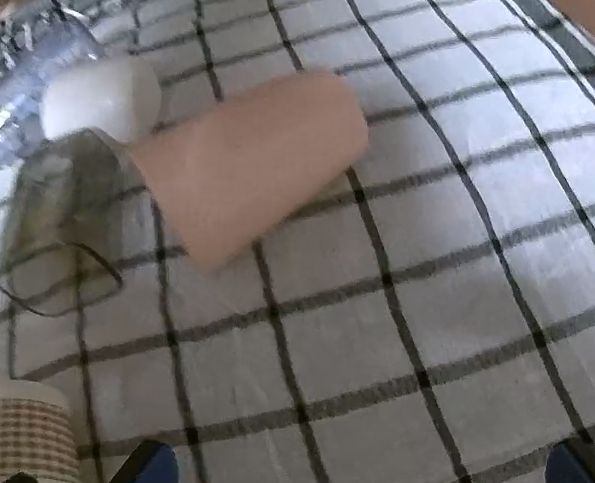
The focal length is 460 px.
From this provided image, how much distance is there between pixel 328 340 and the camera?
215mm

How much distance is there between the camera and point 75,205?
0.734 ft

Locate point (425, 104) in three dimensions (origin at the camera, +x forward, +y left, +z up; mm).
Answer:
(276, -78, 89)

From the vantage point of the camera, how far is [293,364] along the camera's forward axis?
21.3 cm

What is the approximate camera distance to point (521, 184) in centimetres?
23.5

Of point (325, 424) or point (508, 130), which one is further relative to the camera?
point (508, 130)

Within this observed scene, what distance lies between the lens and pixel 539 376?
0.607 feet

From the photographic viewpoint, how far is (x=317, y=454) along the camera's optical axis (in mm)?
190

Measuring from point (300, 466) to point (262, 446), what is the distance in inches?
0.78

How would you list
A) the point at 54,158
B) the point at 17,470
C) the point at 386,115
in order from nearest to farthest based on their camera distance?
the point at 17,470, the point at 54,158, the point at 386,115

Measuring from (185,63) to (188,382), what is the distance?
0.251 m

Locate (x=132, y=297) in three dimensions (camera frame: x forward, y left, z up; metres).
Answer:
(0.250, 0.094, -0.029)

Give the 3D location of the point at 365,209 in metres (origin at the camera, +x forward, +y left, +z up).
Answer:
(0.246, -0.036, 0.017)

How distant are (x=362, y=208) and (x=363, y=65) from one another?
0.120 meters

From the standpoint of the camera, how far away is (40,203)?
22.8 centimetres

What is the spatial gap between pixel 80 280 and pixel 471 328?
226 mm

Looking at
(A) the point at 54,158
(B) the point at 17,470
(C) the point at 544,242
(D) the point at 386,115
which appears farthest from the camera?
(D) the point at 386,115

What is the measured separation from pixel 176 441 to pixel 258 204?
0.395 feet

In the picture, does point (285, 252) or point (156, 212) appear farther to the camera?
point (156, 212)

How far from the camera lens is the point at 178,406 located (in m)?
0.214

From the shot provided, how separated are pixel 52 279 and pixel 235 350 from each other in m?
0.143

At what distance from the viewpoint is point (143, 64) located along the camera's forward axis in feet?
0.921

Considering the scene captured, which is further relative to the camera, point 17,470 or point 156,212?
point 156,212
